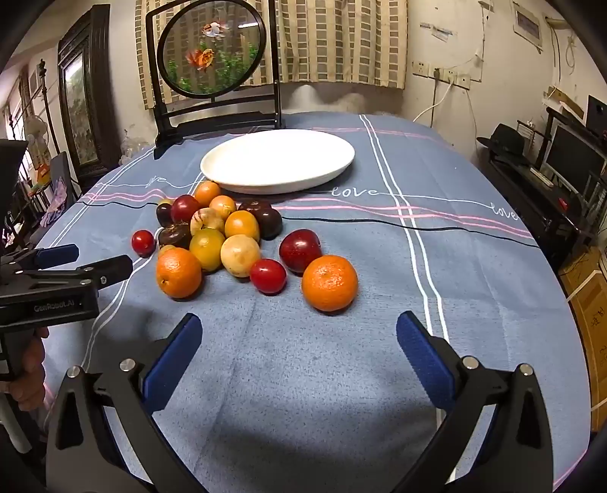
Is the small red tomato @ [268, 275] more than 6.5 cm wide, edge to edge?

no

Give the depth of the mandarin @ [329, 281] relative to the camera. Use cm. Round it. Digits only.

17

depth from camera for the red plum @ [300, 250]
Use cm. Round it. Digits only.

20

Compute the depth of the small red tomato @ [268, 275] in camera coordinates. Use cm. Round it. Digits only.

19

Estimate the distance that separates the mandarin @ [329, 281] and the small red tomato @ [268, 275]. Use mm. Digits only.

50

